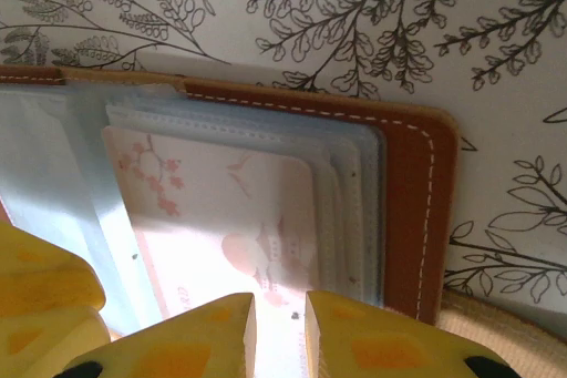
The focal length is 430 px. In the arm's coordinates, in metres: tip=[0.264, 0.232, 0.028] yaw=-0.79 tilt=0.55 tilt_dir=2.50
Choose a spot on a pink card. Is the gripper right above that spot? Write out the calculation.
Pink card: pixel (217, 202)
Where the gripper would land: (293, 293)
Error right in the picture ≈ -0.018 m
Error up in the picture ≈ 0.020 m
Picture right, in the arm's axes = (cos(yaw), sin(yaw)) = (cos(-0.79), sin(-0.79)) = (0.704, -0.710)
Picture up, in the arm's axes = (-sin(yaw), cos(yaw)) = (0.710, 0.704)
Move = error right × picture right + error up × picture up = -0.018 × (0.704, -0.710) + 0.020 × (0.710, 0.704) = (0.002, 0.027) m
Target = tip + move = (0.264, 0.232) + (0.002, 0.027) = (0.266, 0.259) m
Distance to move = √(0.002² + 0.027²) = 0.027 m
Lined up (within 0.02 m)? 0.027 ≥ 0.02, so no
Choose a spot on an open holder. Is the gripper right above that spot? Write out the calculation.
Open holder: pixel (419, 202)
Where the gripper would land: (293, 293)
Error right in the picture ≈ 0.022 m
Error up in the picture ≈ 0.028 m
Picture right, in the arm's axes = (cos(yaw), sin(yaw)) = (cos(-0.79), sin(-0.79)) = (0.704, -0.710)
Picture up, in the arm's axes = (-sin(yaw), cos(yaw)) = (0.710, 0.704)
Move = error right × picture right + error up × picture up = 0.022 × (0.704, -0.710) + 0.028 × (0.710, 0.704) = (0.035, 0.004) m
Target = tip + move = (0.264, 0.232) + (0.035, 0.004) = (0.299, 0.236) m
Distance to move = √(0.035² + 0.004²) = 0.035 m
Lined up (within 0.02 m)? 0.035 ≥ 0.02, so no
